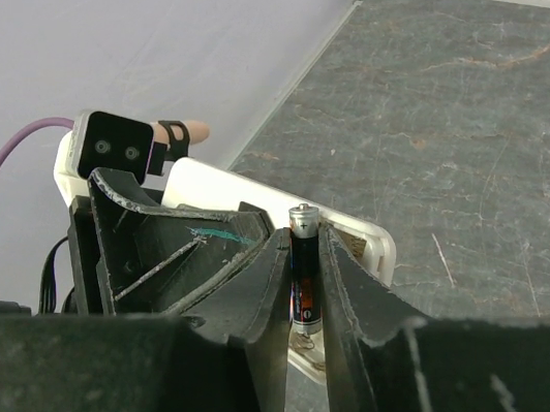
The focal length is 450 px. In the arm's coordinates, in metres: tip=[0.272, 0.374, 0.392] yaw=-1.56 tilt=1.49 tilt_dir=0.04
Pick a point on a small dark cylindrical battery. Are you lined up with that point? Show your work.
Small dark cylindrical battery: at (303, 215)
Spot straight below the gripper: (304, 237)
Error right in the picture: about 0.006 m
Error up in the picture: about 0.000 m
Picture right, in the arm's axes = (cos(yaw), sin(yaw)) = (cos(-1.56), sin(-1.56)) = (0.011, -1.000)
Picture up, in the arm's axes = (-sin(yaw), cos(yaw)) = (1.000, 0.011)
Move = error right * picture right + error up * picture up = 0.006 * (0.011, -1.000) + 0.000 * (1.000, 0.011) = (0.000, -0.006) m
Target = tip + move = (0.272, 0.374) + (0.000, -0.006) = (0.272, 0.368) m
Length of the move = sqrt(0.000^2 + (-0.006)^2) = 0.006 m
Lined up (within 0.02 m)? 0.006 < 0.02, so yes
